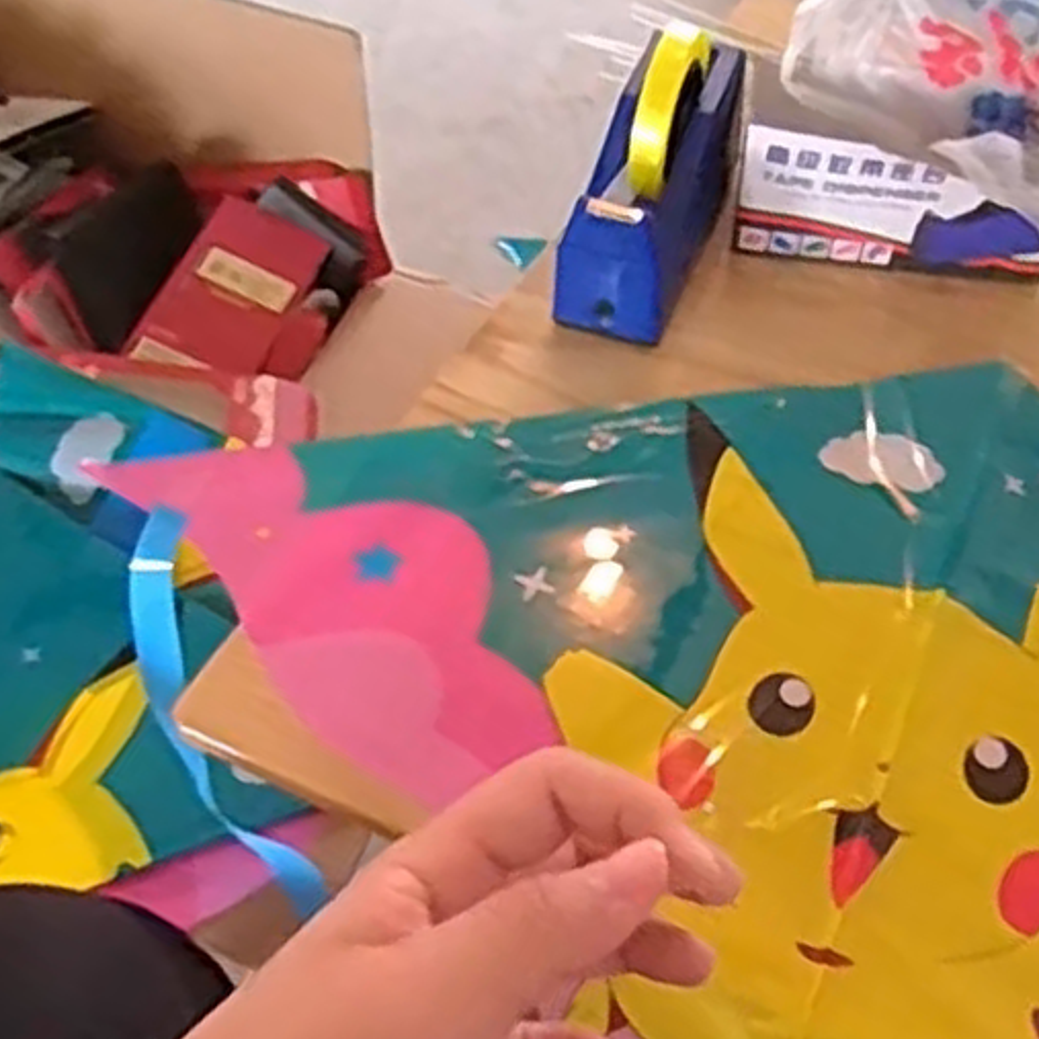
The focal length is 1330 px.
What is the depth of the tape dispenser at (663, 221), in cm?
86.0
